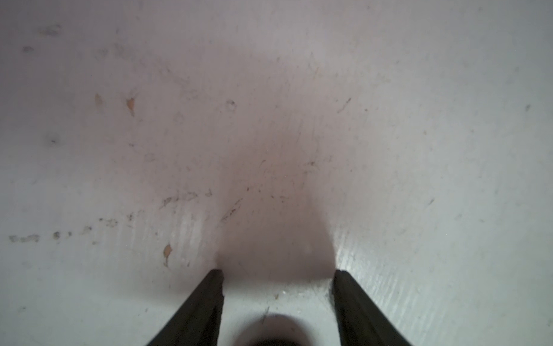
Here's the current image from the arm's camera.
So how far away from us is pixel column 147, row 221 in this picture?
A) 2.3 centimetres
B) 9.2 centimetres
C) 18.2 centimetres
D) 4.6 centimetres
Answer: B
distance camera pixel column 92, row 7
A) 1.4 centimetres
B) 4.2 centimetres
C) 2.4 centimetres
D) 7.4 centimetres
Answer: D
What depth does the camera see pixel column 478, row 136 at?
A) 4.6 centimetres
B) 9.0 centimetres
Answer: B
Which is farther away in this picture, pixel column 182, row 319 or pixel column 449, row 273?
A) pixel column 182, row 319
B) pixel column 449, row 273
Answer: B
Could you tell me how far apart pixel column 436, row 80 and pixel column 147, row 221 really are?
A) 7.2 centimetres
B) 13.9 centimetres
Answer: B
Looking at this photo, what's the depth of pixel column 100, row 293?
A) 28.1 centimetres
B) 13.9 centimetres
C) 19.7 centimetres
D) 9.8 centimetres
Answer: D
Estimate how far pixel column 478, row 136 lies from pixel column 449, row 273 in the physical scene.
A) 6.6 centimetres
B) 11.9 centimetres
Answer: A
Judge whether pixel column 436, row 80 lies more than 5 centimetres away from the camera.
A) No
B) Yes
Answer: B
